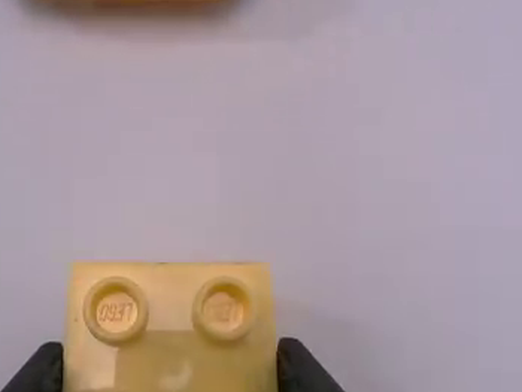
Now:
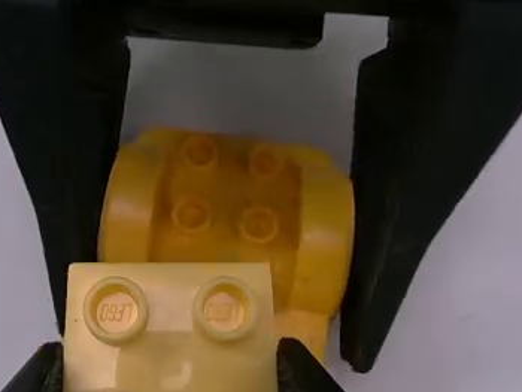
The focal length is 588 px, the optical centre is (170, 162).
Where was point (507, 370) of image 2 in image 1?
out of view
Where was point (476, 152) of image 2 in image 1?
moved
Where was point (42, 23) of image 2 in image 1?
out of view
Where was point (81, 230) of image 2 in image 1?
moved
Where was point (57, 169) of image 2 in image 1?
moved
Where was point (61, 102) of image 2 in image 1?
moved
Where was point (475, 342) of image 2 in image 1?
out of view
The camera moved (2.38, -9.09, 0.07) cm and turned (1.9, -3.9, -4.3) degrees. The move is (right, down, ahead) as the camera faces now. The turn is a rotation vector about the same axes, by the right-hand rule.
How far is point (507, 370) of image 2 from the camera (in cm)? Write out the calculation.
In image 1: out of view, so can't triangulate
Estimated depth ≈ 14.2 cm
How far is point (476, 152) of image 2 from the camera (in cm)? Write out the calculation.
In image 1: it moved, so can't triangulate
Estimated depth ≈ 10.3 cm
